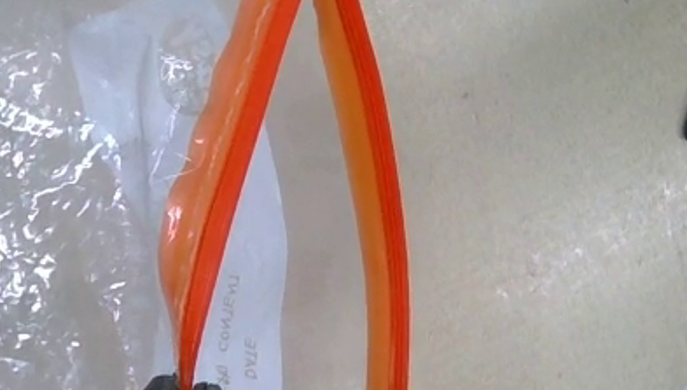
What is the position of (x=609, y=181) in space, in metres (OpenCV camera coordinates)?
(0.105, -0.005, 0.326)

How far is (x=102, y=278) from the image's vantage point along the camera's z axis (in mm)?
310

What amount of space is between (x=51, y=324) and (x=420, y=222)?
164mm

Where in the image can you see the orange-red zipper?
(243, 142)

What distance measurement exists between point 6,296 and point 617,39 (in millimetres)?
271

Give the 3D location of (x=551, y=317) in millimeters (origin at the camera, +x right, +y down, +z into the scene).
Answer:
(87, 53, 333)

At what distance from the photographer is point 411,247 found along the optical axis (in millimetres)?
327

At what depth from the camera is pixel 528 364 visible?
0.34 meters

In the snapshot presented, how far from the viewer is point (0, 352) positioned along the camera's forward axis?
30.9 centimetres

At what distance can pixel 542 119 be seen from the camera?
1.057 ft

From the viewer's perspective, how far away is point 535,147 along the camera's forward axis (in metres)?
0.32

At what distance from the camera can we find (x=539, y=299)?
1.090 ft

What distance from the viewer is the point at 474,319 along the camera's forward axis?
1.091 feet

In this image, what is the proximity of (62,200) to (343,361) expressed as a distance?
14.1cm

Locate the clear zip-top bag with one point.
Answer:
(0, 195)

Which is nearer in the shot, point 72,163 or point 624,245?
point 72,163

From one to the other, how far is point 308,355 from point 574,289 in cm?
11.5
